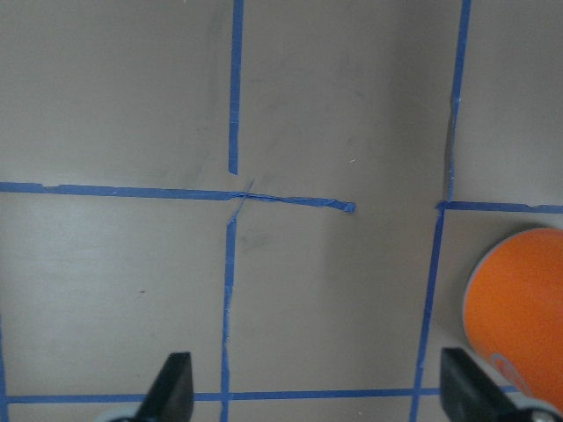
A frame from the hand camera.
### Would you say the spot at (x=508, y=272) lies more than 30 centimeters from where the camera is?
yes

### Range to the spot at (x=496, y=362)? No need to be exact.
Roughly 43 centimeters from the viewpoint.

### Camera-to-spot at (x=5, y=204) range? No need to be exact.
It's 40 centimeters away.

### What is the depth value of the spot at (x=215, y=194)? No need to be exact.
About 43 centimeters from the camera.

